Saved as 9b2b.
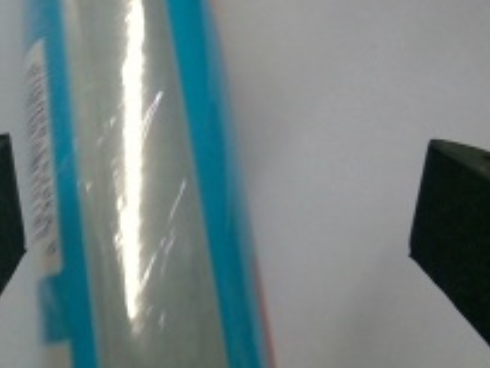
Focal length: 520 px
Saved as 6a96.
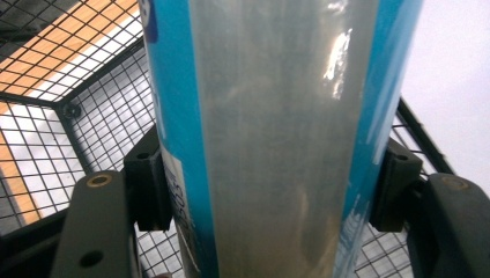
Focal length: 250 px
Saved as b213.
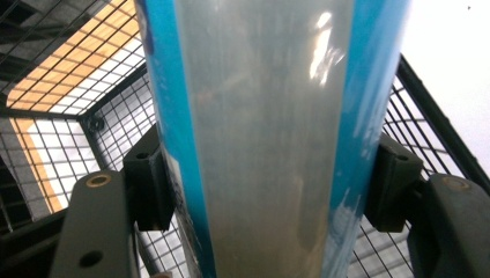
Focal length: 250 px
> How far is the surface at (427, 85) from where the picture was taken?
15.7 centimetres.
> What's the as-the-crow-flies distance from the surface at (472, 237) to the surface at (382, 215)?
2.7 centimetres.
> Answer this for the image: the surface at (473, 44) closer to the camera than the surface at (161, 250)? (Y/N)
Y.
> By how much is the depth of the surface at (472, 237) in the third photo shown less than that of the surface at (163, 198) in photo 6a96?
2.7 centimetres.
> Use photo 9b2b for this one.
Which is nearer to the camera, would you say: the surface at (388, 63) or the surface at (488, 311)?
The surface at (488, 311).
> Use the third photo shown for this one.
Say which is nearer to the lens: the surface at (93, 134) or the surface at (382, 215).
The surface at (382, 215).
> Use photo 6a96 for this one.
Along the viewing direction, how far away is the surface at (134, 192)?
7.8 centimetres.
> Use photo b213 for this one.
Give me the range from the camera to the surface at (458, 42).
15.2 centimetres.
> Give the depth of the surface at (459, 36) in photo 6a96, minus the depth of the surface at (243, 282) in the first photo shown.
4.9 centimetres.
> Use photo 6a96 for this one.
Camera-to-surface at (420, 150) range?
17.8 centimetres.
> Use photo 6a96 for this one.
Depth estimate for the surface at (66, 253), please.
5.0 centimetres.
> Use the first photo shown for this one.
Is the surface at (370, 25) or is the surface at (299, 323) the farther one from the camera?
The surface at (370, 25).
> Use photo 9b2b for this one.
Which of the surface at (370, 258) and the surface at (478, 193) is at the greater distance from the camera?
The surface at (370, 258).
